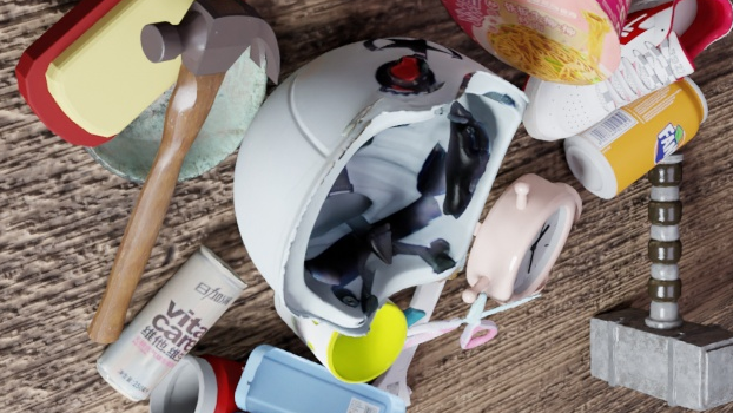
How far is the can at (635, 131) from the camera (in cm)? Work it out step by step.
Edge pixels: (574, 176), (705, 102)
Real span ≈ 15.7 cm
Apparent span = √((705 − 574)² + (176 − 102)²) = 150 px
Focal length ≈ 1080 px
Depth = focal length × real span ÷ apparent span = 1080 × 15.7 ÷ 150 = 113.0 cm
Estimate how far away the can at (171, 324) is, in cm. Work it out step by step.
Edge pixels: (224, 263), (111, 387)
Real span ≈ 14.2 cm
Apparent span = √((224 − 111)² + (387 − 263)²) = 168 px
Depth = focal length × real span ÷ apparent span = 1080 × 14.2 ÷ 168 = 91.3 cm
